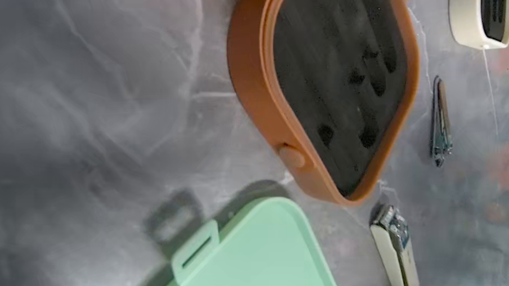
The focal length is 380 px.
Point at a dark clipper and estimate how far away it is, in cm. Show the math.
Position in the image: (440, 120)
Opposite edges: (440, 78), (440, 166)
Apparent size = 166 − 78 = 88 px
Real size ≈ 6.3 cm
Distance from the camera = focal length × real size / apparent size = 380 × 6.3 / 88 = 27.2 cm
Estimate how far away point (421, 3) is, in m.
0.26
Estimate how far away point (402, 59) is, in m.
0.21
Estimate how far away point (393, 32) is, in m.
0.20
